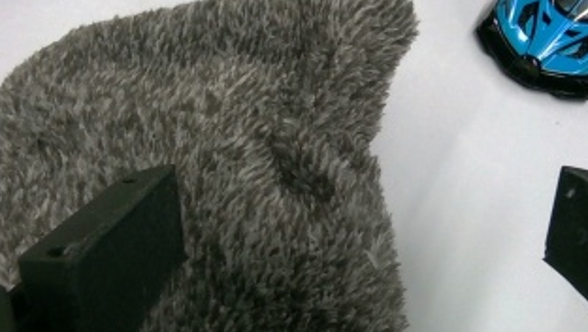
depth difference (the point at (558, 70) farther than the point at (178, 221))	0.093 m
the grey fuzzy cloth near (212, 174) depth (from camera)	0.116 m
viewer distance to the point at (149, 72)	0.140 m
viewer distance to the point at (587, 202)	0.071 m
deeper object, the point at (130, 117) vs the point at (458, 323)	the point at (458, 323)
range to the point at (579, 200)	0.073 m
Distance (the point at (149, 72), the grey fuzzy cloth near (212, 174))	0.049 m
